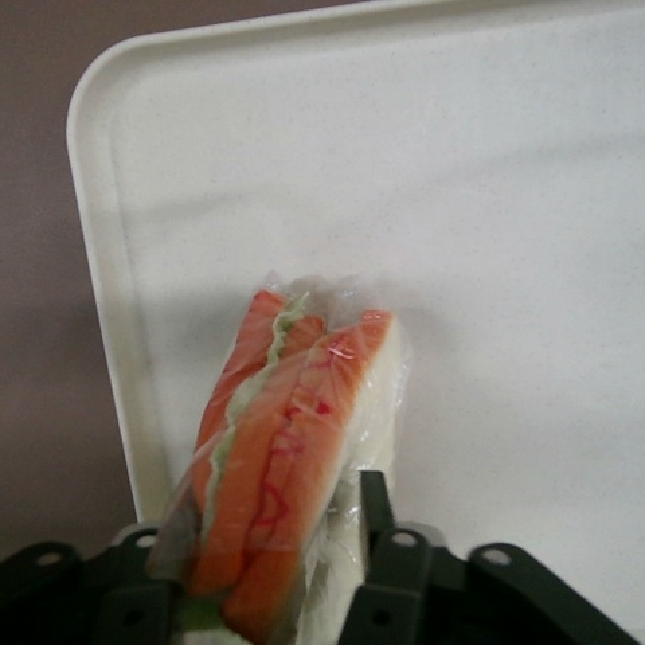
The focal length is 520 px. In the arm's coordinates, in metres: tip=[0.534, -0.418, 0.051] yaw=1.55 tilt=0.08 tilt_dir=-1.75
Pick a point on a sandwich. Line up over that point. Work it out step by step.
Sandwich: pixel (288, 444)
Spot straight below the gripper: (292, 496)
Offset right in the picture ≈ 0.003 m
Offset up in the picture ≈ 0.028 m
Picture right, in the arm's axes = (cos(yaw), sin(yaw)) = (cos(1.55), sin(1.55)) = (0.021, 1.000)
Picture up, in the arm's axes = (-sin(yaw), cos(yaw)) = (-1.000, 0.021)
Move = offset right · picture right + offset up · picture up = 0.003 · (0.021, 1.000) + 0.028 · (-1.000, 0.021) = (-0.028, 0.004) m
Target = tip + move = (0.534, -0.418) + (-0.028, 0.004) = (0.506, -0.414) m
Distance to move = √((-0.028)² + 0.004²) = 0.028 m
Already lined up (within 0.02 m)? 0.028 ≥ 0.02, so no
